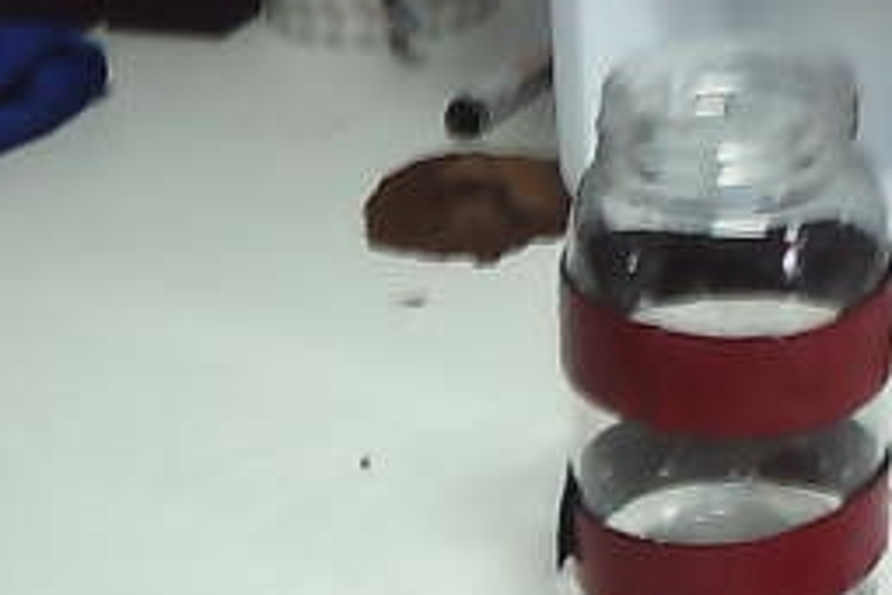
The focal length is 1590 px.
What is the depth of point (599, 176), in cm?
29.8
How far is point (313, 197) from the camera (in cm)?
61.1
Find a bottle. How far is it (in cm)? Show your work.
Pixel: (729, 260)
Opposite edges: (577, 386), (881, 390)
Apparent span = √((881 − 577)² + (390 − 386)²) = 304 px
Real span ≈ 5.7 cm
Depth = focal length × real span / apparent span = 1590 × 5.7 / 304 = 29.8 cm
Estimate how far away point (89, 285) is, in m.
0.558
